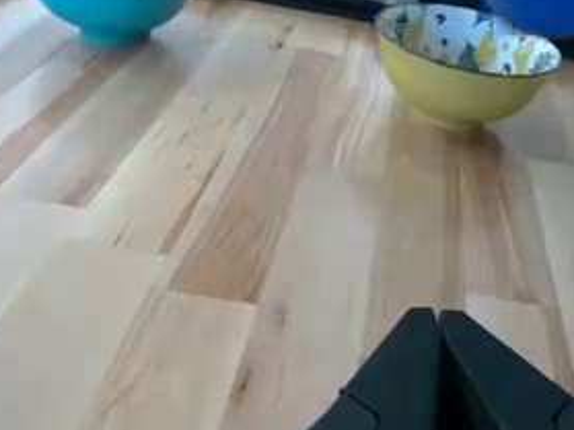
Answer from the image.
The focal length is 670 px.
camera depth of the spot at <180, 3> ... 483 mm.
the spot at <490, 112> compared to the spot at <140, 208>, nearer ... The spot at <140, 208>.
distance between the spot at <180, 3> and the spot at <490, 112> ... 231 mm.
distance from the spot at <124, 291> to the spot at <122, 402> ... 57 mm.
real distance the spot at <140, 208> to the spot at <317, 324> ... 108 mm.
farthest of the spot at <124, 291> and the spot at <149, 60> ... The spot at <149, 60>.
